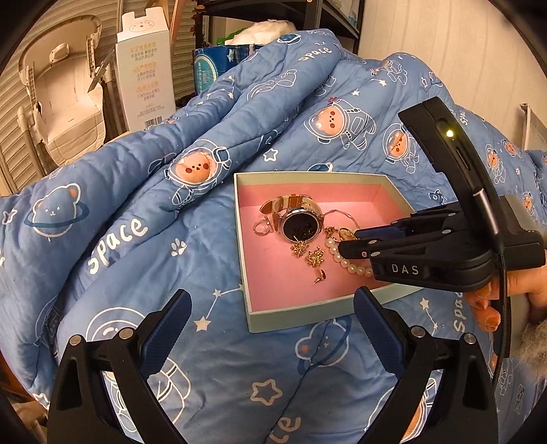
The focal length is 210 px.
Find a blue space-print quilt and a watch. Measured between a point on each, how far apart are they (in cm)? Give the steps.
Blue space-print quilt: at (99, 242), depth ≈ 14.7 cm
Watch: at (297, 216), depth ≈ 20.0 cm
Difference in the image plane ≈ 18.8 cm
Depth difference = 20.0 - 14.7 = 5.3 cm
Straight-line distance = sqrt(difference in the image plane^2 + depth difference^2) = sqrt(18.8^2 + 5.3^2) = 19.5 cm
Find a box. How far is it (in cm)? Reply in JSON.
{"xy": [282, 295], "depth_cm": 17.9}
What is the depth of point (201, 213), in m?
0.225
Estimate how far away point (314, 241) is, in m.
0.224
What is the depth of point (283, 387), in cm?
12.3
